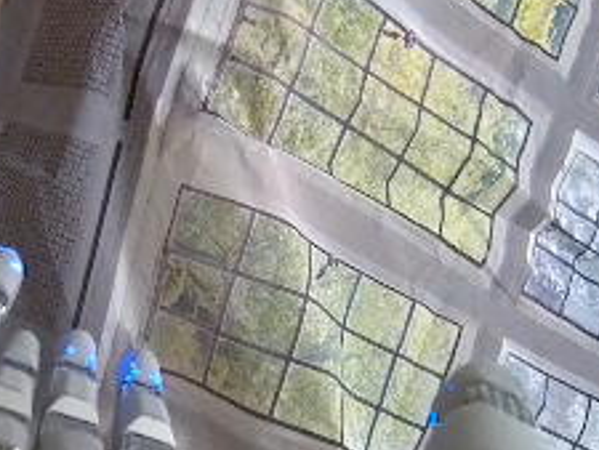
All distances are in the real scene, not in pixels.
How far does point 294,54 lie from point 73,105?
210mm

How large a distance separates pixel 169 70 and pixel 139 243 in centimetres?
14.8

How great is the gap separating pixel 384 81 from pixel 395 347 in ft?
0.803

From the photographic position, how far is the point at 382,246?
641mm

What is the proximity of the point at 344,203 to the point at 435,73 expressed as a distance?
0.164 metres

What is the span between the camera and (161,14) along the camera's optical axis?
1.855 feet

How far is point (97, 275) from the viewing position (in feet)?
1.758

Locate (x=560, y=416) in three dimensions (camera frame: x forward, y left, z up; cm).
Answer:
(75.1, -28.6, -20.8)

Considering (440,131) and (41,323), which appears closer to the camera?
(41,323)

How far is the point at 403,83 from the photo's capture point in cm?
66.8

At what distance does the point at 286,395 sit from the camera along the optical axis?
547 millimetres

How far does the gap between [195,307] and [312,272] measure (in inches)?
4.48

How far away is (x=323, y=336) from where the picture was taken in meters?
0.570

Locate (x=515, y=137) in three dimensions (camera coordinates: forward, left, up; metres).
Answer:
(0.740, -0.216, 0.078)

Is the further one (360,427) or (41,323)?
(360,427)

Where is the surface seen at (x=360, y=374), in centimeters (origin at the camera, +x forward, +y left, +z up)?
(61.8, -5.9, -14.0)

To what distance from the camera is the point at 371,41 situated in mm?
652

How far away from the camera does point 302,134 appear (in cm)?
60.6

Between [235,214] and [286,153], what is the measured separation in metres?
0.076

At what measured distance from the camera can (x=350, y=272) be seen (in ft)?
2.039
